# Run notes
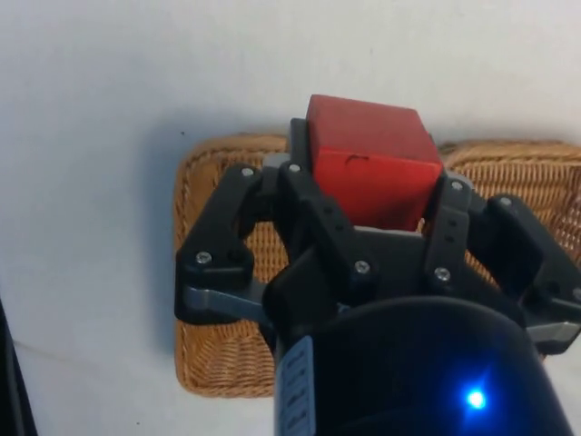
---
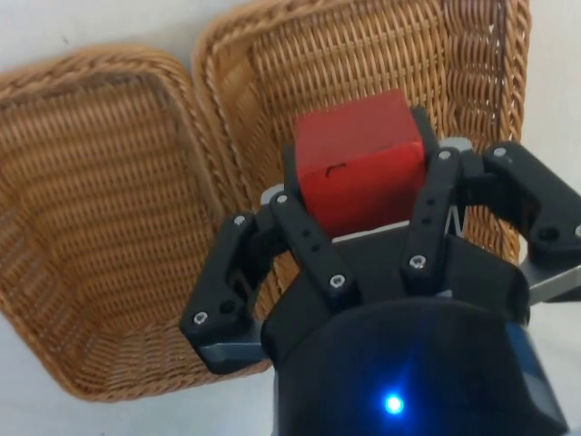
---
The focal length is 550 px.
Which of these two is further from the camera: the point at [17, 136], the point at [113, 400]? The point at [113, 400]
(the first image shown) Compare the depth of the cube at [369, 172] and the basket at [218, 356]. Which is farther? The basket
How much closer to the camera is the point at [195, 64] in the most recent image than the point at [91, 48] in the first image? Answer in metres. 0.11 m
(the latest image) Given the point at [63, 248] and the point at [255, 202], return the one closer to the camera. The point at [255, 202]
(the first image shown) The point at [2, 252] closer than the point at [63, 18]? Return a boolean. False
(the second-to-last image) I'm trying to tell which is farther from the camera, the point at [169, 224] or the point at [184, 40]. The point at [169, 224]
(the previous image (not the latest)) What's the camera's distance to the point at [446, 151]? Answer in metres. 0.46 m
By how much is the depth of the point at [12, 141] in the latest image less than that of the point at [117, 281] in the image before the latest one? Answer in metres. 0.16 m
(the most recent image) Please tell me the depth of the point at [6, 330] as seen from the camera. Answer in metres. 0.52 m
